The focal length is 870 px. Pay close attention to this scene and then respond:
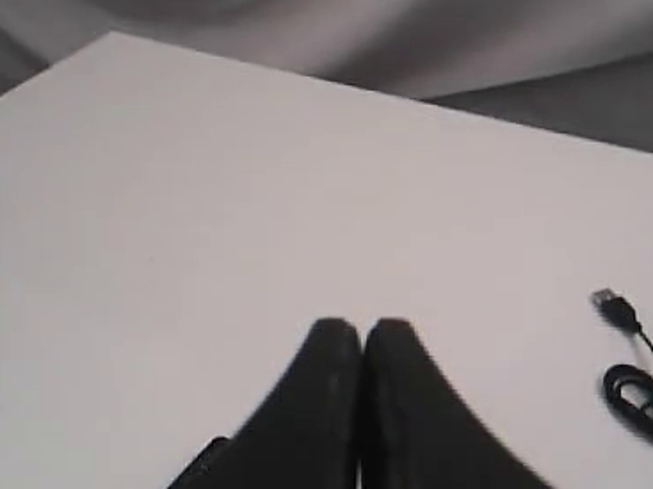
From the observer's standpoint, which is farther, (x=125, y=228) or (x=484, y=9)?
(x=484, y=9)

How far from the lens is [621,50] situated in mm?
827

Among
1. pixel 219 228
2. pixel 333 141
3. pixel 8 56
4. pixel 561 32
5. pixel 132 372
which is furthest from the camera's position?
pixel 8 56

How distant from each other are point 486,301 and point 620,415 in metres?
0.121

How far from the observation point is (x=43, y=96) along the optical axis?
992 mm

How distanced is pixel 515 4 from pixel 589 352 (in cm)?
43.8

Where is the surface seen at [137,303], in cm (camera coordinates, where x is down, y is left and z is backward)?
(4.3, 13.9, -65.8)

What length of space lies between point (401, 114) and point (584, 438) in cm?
39.1

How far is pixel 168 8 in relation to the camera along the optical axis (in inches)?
40.80

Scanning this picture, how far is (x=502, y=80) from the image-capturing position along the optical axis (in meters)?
0.921

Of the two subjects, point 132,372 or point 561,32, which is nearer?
point 132,372

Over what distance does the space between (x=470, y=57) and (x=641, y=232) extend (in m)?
0.366

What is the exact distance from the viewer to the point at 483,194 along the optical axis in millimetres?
681

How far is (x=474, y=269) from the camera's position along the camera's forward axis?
0.615m

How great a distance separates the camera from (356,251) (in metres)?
0.655

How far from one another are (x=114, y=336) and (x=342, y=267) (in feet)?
0.553

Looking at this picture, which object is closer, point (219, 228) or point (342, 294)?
point (342, 294)

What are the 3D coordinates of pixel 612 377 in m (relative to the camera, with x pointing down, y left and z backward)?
(0.077, -0.167, -0.514)

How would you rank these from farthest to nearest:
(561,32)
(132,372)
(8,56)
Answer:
(8,56), (561,32), (132,372)

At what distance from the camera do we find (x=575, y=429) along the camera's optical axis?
1.632 feet

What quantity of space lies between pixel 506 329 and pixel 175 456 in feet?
0.718

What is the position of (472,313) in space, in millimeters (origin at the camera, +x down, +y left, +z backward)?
(46, -97, -582)

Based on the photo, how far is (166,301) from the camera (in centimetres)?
65.1
